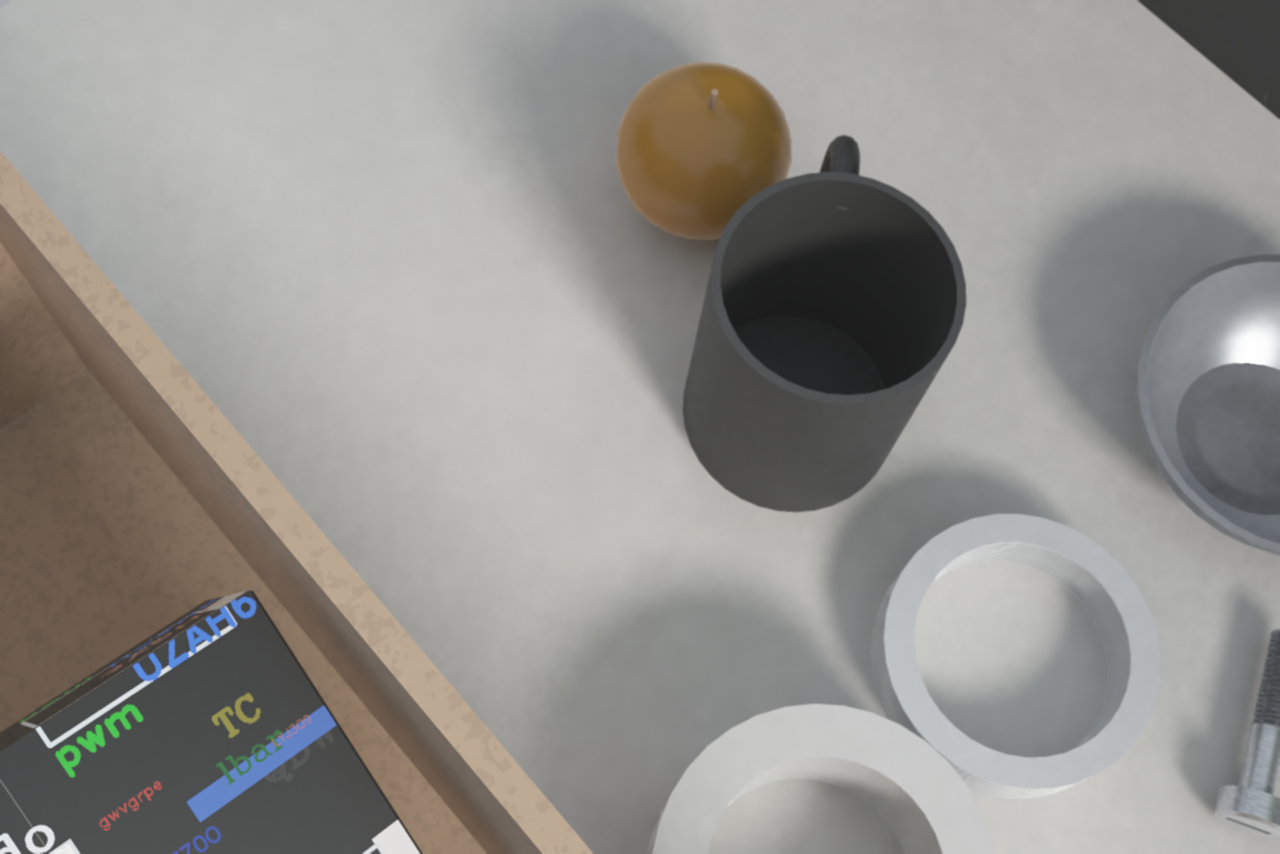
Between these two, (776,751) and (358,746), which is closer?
(776,751)

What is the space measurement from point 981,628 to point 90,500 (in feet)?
1.068

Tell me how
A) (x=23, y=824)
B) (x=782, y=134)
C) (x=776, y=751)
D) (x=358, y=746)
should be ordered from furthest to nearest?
(x=782, y=134) > (x=358, y=746) > (x=776, y=751) > (x=23, y=824)

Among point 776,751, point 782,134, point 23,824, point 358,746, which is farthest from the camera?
point 782,134

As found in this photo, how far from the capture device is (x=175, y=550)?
1.843ft

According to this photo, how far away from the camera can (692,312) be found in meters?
0.610

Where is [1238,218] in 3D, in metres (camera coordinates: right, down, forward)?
(0.243, -0.085, 0.639)

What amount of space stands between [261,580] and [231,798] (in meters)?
0.204

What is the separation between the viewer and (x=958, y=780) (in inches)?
19.82

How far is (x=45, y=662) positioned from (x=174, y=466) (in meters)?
0.085

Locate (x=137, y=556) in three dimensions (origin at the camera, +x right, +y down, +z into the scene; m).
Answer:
(-0.179, 0.046, 0.560)

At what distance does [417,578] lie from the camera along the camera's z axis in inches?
22.29

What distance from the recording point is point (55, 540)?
1.839ft

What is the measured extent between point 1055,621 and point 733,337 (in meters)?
0.179

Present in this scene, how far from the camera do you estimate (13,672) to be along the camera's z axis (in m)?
0.543

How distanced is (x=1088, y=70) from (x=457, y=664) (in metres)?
0.360

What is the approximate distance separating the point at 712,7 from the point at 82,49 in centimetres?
25.8

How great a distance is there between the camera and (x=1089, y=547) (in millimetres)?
560

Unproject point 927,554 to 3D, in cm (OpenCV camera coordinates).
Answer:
(10.1, 4.5, 55.5)

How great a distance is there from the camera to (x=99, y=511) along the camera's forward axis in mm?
565

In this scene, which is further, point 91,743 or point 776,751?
point 776,751

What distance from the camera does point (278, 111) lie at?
632 mm
